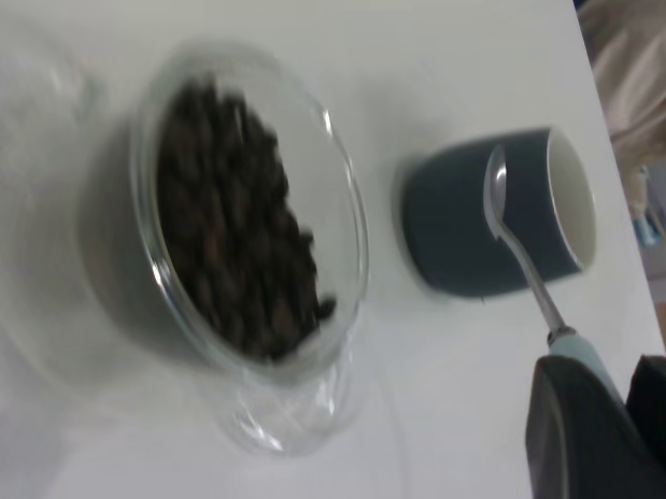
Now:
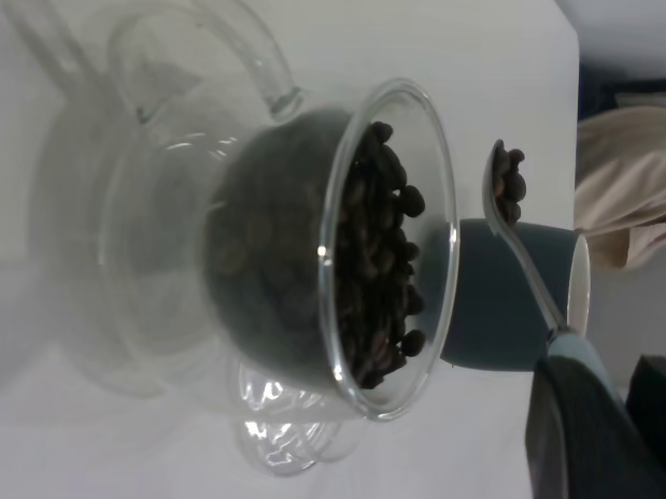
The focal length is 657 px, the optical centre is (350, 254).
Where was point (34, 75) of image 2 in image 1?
out of view
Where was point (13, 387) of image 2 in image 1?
out of view
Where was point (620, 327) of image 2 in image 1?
out of view
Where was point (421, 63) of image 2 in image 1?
[351, 10]
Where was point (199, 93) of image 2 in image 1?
[88, 111]
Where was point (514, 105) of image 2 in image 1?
[488, 19]
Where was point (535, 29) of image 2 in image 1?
out of view
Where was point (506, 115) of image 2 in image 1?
[480, 31]
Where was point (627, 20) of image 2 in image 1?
out of view
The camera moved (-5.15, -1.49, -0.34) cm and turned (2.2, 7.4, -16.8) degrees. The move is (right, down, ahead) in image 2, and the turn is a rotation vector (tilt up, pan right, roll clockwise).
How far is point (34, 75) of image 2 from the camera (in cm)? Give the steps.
In image 1: out of view, so can't triangulate
Depth ~ 17.0 cm
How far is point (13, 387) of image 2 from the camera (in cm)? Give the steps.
In image 1: out of view, so can't triangulate
Depth ~ 17.0 cm
